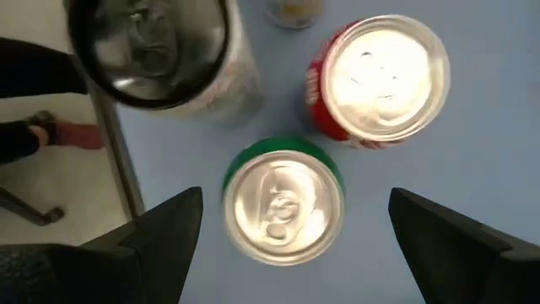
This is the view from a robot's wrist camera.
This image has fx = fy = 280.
Q: Turn the picture a full 360 degrees. Is the green aluminium Sprite can at 283,189 now to the left or right of the red can at 380,70?
A: Left.
Q: Which is safer from a crop that removes the top part of the photo, the green aluminium Sprite can at 283,189 or the red can at 380,70?
A: The green aluminium Sprite can.
Q: Is this statement false or true: the green aluminium Sprite can at 283,189 is not to the right of the red can at 380,70?
A: True.
